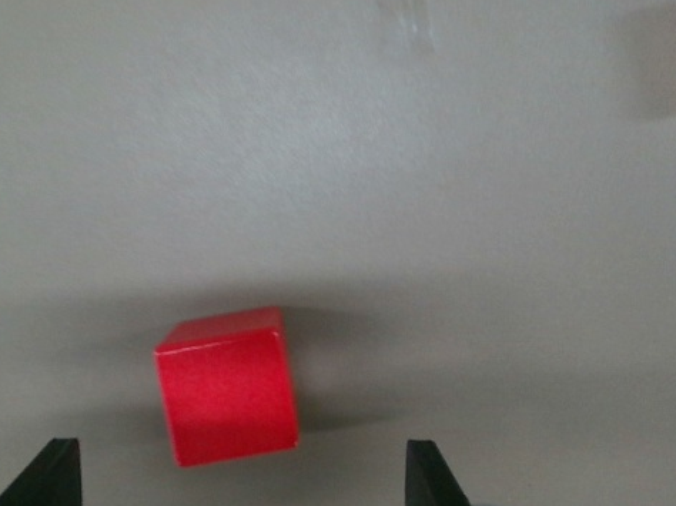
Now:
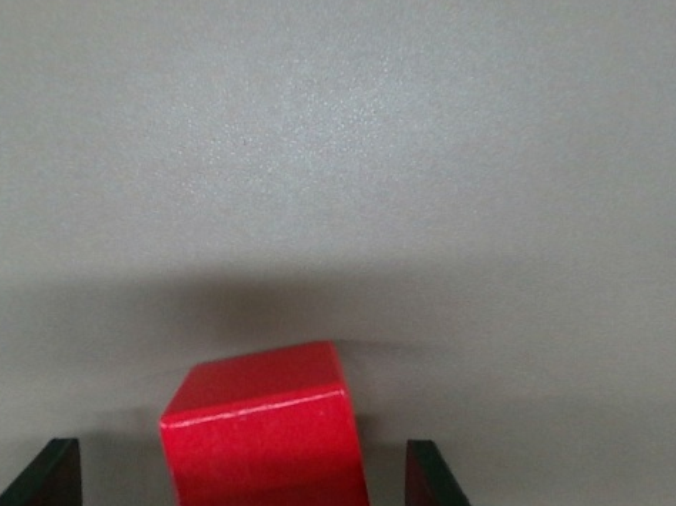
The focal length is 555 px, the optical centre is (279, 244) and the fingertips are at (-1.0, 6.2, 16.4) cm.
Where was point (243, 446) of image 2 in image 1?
[210, 369]
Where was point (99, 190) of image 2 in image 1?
[111, 195]
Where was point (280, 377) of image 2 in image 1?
[237, 325]
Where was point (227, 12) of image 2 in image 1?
[205, 66]
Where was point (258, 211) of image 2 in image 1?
[227, 213]
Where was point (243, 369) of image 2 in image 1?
[212, 323]
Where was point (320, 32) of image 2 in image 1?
[273, 85]
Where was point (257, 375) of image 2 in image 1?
[222, 325]
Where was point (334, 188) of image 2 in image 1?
[281, 197]
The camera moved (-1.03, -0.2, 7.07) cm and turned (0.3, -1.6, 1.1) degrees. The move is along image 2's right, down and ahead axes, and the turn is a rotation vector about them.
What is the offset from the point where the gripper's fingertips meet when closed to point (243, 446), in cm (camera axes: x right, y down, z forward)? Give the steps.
Match in image 1: (210, 369)
Lens distortion: small
Without the rotation = (210, 369) rotated by (-0.3, 1.6, -1.1) degrees = (228, 373)
Disparity in y = 373 − 446 = -73 px
Pixels from centre = 373 − 244 = 129 px
Depth = (focal length × move down − pixels from centre × move ahead) / disparity = (555 × (-0.2) − 129 × 7.07) / (-73) = (-111 − 912.03) / (-73) = -1023.03 / (-73) = 14.0 cm
Right of the camera = (x − centre x) × depth / focal length = (243 − 279) × 14.0 / 555 = -0.9 cm
Down from the camera = (y − centre y) × depth / focal length = (446 − 244) × 14.0 / 555 = 5.1 cm
Offset = (right, down, depth) − fingertips = (-0.9, 5.1, 14.0) − (-1.0, 6.2, 16.4) = (0.1, -1.1, -2.4) cm
Between the fingers? maybe
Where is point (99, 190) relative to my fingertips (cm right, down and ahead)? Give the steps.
Match in image 1: (111, 195)
Lens distortion: small
Without the rotation = (111, 195) rotated by (-0.3, 1.6, -1.1) degrees = (127, 201)
Disparity in x = 127 − 99 = 28 px
Pixels from centre = 127 − 279 = -152 px
Depth = (focal length × move right − pixels from centre × move ahead) / disparity = (555 × (-1.03) − (-152) × 7.07) / 28 = (-571.65 − (-1074.64)) / 28 = 502.99 / 28 = 18.0 cm
Right of the camera = (x − centre x) × depth / focal length = (99 − 279) × 18.0 / 555 = -5.8 cm
Down from the camera = (y − centre y) × depth / focal length = (190 − 244) × 18.0 / 555 = -1.8 cm
Offset = (right, down, depth) − fingertips = (-5.8, -1.8, 18.0) − (-1.0, 6.2, 16.4) = (-4.8, -8.0, 1.6) cm
Between the fingers? no
